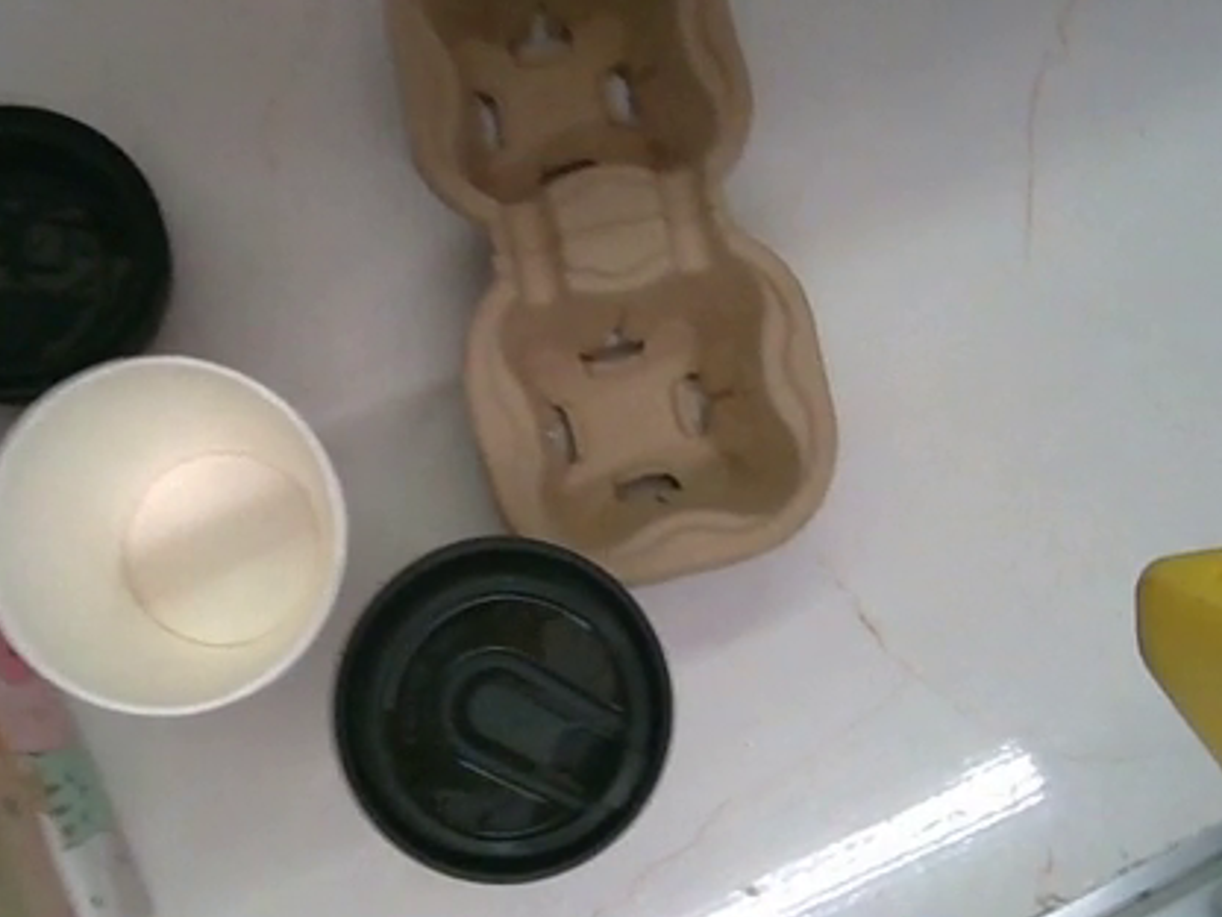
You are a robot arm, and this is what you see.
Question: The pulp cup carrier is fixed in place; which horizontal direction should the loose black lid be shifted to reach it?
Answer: right

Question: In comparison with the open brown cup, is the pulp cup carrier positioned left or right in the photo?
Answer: right

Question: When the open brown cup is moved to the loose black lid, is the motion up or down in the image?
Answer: up

